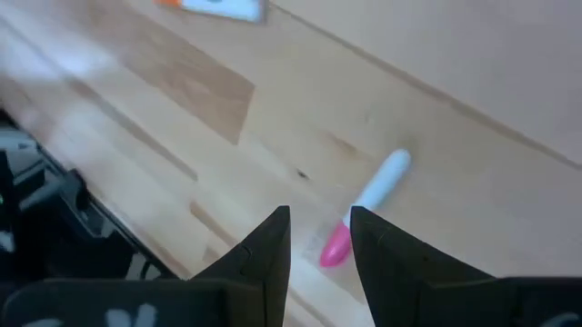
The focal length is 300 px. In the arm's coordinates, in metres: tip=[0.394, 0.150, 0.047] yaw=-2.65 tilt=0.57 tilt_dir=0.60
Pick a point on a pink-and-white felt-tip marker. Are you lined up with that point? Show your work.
Pink-and-white felt-tip marker: at (395, 166)
Spot straight below the gripper: (370, 165)
Gap right in the picture: about 0.013 m
Gap up in the picture: about 0.005 m
Picture right, in the arm's axes = (cos(yaw), sin(yaw)) = (cos(-2.65), sin(-2.65)) = (-0.882, -0.472)
Picture up, in the arm's axes = (-sin(yaw), cos(yaw)) = (0.472, -0.882)
Move = gap right * picture right + gap up * picture up = 0.013 * (-0.882, -0.472) + 0.005 * (0.472, -0.882) = (-0.009, -0.011) m
Goal = tip + move = (0.394, 0.150) + (-0.009, -0.011) = (0.385, 0.139) m
Distance to move = sqrt((-0.009)^2 + (-0.011)^2) = 0.014 m
Lined up (within 0.02 m)? 0.014 < 0.02, so yes
